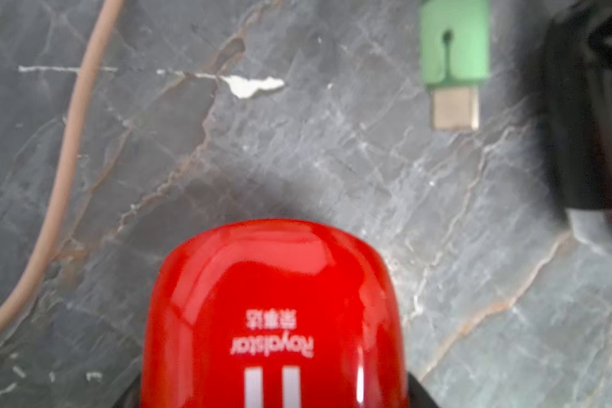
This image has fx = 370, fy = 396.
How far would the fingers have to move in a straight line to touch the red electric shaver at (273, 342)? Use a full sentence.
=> The gap between the jaw tips and the red electric shaver at (273, 342) is about 3.6 centimeters.
